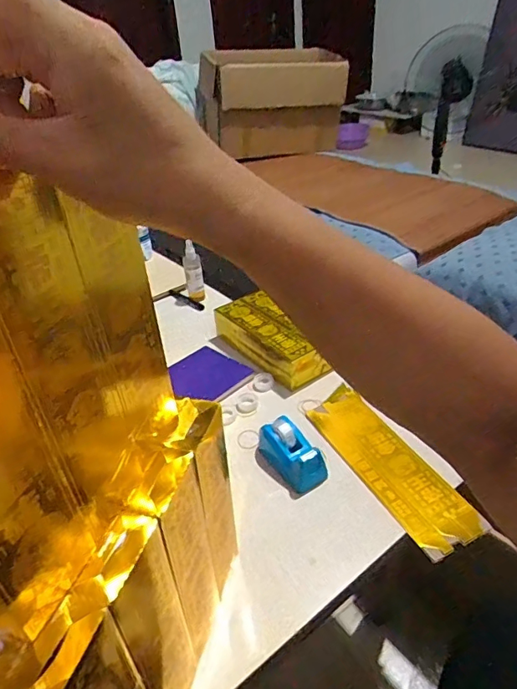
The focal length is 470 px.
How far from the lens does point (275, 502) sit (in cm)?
68.0

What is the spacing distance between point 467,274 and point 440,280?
7.7cm

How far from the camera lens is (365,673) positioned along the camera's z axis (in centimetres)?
93.5

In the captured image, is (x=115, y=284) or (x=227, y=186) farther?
(x=115, y=284)

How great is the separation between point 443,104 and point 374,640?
2.356 m

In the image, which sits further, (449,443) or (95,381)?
(95,381)

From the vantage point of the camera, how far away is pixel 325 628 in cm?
99.1

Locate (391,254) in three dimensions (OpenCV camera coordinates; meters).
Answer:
(0.429, -0.291, 1.534)

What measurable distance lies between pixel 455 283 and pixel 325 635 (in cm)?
98.3

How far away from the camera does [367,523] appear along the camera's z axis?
0.643 m

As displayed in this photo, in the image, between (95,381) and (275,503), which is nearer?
(95,381)

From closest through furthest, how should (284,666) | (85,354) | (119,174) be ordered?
(119,174) < (85,354) < (284,666)

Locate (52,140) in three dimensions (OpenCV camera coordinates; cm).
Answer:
(-8.5, -8.4, 19.7)

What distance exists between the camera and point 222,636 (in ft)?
1.777

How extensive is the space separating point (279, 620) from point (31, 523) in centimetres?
38.6

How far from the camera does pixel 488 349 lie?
0.867ft

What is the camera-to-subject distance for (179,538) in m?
0.403

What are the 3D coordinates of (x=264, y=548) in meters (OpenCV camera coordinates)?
(0.008, 0.266, 0.617)

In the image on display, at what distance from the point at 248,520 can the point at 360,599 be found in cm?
57.5

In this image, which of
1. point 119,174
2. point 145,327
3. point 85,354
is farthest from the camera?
point 145,327

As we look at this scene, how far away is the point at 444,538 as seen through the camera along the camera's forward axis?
0.612 meters

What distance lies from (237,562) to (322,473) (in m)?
0.172

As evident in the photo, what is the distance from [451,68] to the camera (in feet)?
7.051
